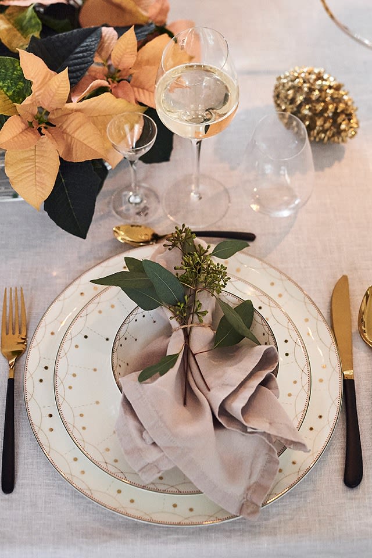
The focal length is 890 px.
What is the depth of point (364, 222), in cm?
101.4
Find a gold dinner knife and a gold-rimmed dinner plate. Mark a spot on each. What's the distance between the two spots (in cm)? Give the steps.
Gold dinner knife: at (348, 381), depth ≈ 87.6 cm
Gold-rimmed dinner plate: at (103, 472), depth ≈ 81.3 cm
Difference across the image ≈ 24.6 cm
Depth difference = 87.6 − 81.3 = 6.3 cm
Straight-line distance = √(difference across the image² + depth difference²) = √(24.6² + 6.3²) = 25.4 cm
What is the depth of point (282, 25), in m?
1.22
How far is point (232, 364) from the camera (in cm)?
81.5
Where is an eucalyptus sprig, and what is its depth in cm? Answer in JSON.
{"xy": [185, 294], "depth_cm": 84.2}
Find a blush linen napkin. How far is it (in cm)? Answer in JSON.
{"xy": [206, 417], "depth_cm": 78.3}
